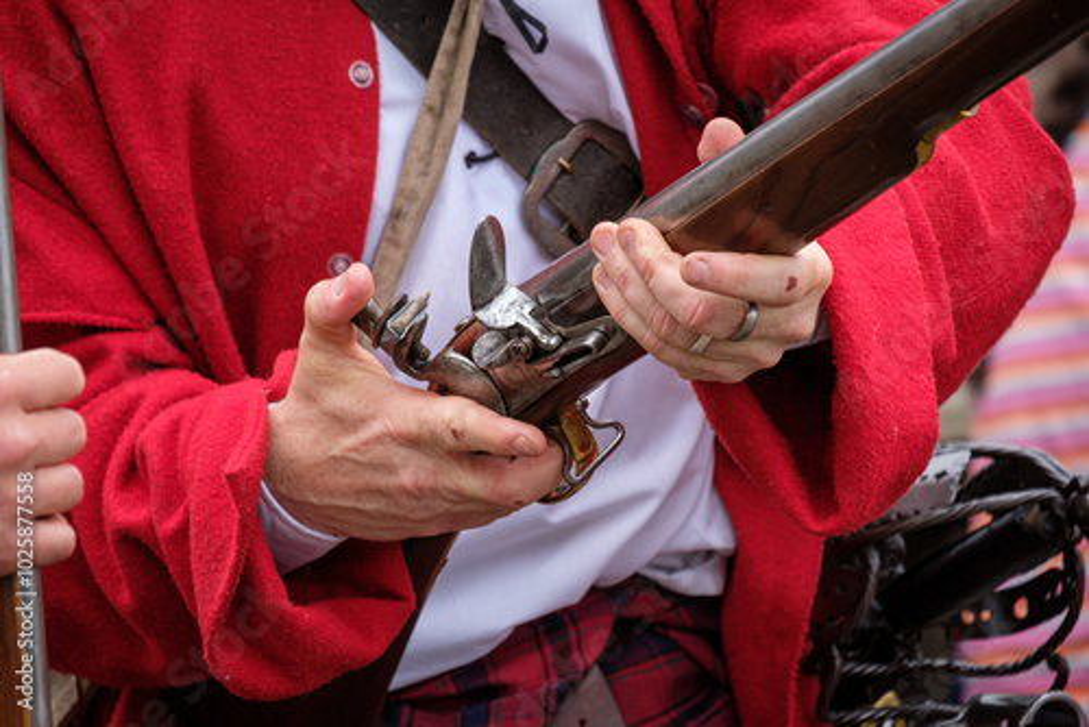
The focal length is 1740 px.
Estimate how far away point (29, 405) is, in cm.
78.9
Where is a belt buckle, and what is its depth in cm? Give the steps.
Pixel: (565, 166)
Opposite edges: (532, 233), (606, 125)
Span in pixels = sqrt((606 - 532)^2 + (233 - 125)^2) = 131 px
Physical span ≈ 7.2 cm
Depth = focal length * physical span / span in pixels = 1740 * 7.2 / 131 = 95.6 cm
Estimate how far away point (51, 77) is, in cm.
89.4
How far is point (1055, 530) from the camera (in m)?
1.014
